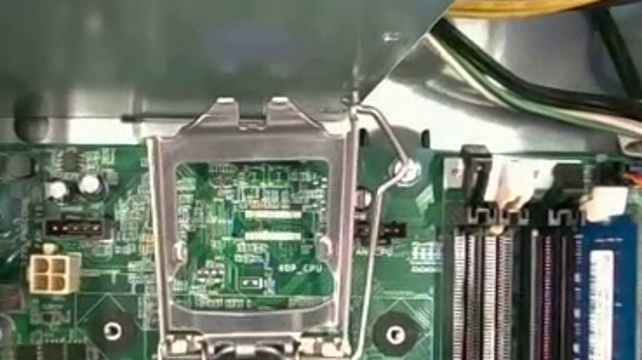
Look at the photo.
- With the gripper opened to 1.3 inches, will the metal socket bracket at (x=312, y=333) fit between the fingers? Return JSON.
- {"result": false}
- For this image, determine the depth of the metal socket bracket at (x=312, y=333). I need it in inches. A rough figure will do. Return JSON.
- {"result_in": 7}
